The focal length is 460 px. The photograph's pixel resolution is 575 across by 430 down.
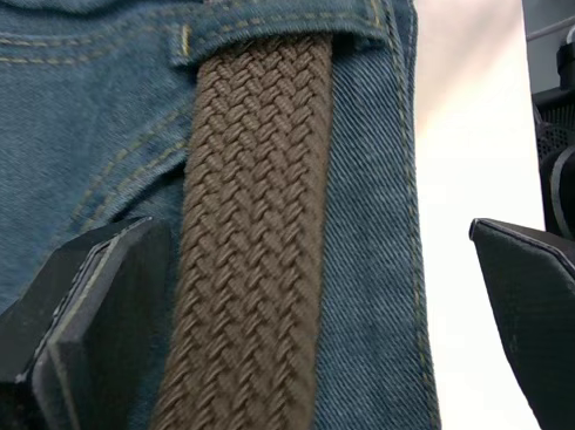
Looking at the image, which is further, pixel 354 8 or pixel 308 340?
pixel 354 8

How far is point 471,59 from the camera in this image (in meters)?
0.211

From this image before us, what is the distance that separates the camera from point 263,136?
10.7 cm

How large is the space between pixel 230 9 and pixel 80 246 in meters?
0.070

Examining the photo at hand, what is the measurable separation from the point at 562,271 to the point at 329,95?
6.9 centimetres

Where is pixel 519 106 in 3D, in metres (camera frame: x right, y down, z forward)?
(0.106, -0.050, 0.208)

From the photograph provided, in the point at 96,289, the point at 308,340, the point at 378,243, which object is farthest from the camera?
the point at 378,243

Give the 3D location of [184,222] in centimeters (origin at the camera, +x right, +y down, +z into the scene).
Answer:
(-2.3, 0.1, 10.2)

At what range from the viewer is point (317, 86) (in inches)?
4.47

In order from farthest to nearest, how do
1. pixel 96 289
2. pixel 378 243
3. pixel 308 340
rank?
pixel 378 243 → pixel 308 340 → pixel 96 289

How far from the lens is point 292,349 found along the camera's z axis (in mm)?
91

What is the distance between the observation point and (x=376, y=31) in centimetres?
12.4

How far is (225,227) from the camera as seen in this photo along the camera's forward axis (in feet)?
0.327

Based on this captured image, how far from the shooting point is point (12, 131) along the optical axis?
11.5 centimetres

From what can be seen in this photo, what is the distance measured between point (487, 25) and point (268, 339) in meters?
0.201

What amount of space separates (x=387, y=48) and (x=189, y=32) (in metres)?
0.054

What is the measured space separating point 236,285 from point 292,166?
0.097 ft

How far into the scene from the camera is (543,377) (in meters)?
0.077

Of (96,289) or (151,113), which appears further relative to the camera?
(151,113)

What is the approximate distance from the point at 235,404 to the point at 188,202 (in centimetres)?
4.4

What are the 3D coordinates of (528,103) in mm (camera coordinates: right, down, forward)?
(112, -52, 209)

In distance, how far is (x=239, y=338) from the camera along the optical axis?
0.089 meters
